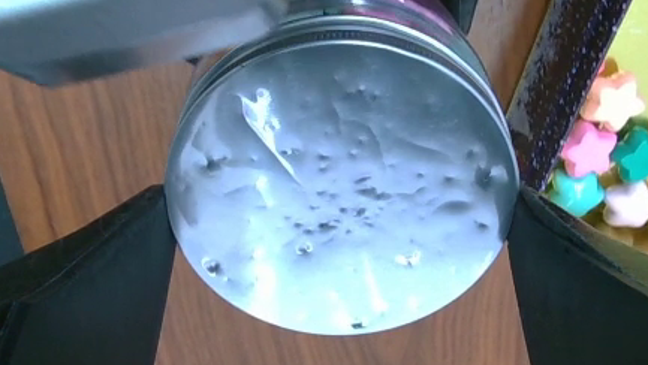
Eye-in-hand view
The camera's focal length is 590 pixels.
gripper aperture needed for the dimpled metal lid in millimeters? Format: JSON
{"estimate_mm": 82}
